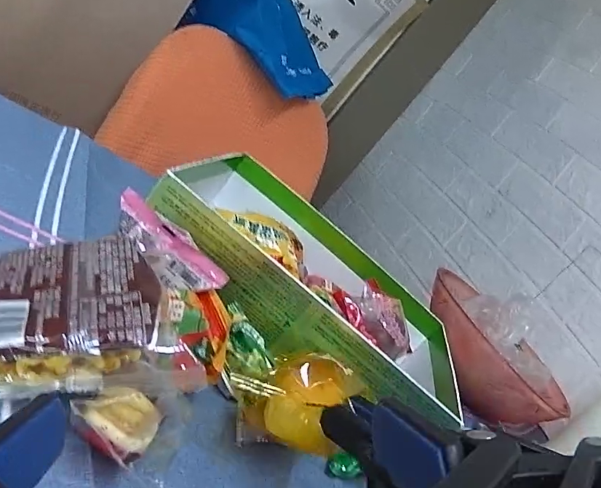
Let me check the distance from point (419, 340) to point (450, 232). Give it in cm. Answer in JSON.
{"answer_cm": 47.7}
distance from camera to point (419, 340)? Give it in cm. Answer in JSON.
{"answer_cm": 54.9}
Give the depth of point (397, 200) relative to the camera. Give it in cm. Answer in JSON.
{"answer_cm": 112.4}
I need to know which of point (402, 338) and point (126, 127) is farther from the camera. Answer in JSON.
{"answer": "point (126, 127)"}
Estimate the camera's range to point (476, 143). Give it in cm. Answer in JSON.
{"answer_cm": 101.8}
Checking: how far is point (495, 472) from my camera right now? Give it in cm. Answer in JSON.
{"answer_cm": 8.1}
